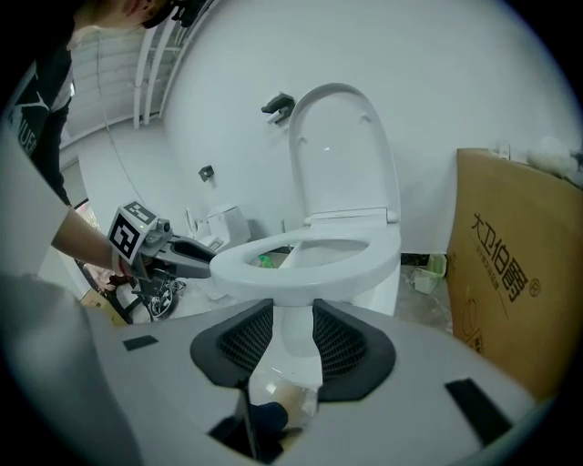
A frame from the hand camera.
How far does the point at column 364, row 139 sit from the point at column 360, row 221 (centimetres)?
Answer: 29.1 centimetres.
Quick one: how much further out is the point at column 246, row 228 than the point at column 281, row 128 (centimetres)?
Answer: 44.1 centimetres.
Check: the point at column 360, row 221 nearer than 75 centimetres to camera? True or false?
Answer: True.
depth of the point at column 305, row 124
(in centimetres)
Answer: 47.7 centimetres.
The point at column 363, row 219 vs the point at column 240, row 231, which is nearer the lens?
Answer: The point at column 363, row 219.
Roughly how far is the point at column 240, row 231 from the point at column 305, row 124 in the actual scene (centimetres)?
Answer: 92.0 centimetres.
